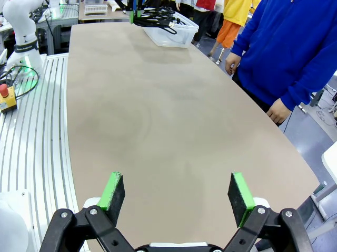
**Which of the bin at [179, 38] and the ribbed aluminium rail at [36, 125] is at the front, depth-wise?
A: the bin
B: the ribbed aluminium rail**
B

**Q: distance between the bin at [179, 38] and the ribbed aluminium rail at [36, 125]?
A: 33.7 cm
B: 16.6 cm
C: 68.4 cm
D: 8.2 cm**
C

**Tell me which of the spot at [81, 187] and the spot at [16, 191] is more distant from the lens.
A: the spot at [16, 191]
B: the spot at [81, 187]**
A

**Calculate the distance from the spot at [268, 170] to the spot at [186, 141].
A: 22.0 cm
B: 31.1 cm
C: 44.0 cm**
A

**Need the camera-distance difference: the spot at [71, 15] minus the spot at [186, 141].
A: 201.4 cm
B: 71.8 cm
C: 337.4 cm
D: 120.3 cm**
D

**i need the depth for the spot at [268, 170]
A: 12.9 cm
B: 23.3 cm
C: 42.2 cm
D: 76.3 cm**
C

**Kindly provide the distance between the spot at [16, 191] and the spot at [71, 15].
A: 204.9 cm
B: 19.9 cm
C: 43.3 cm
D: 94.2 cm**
A

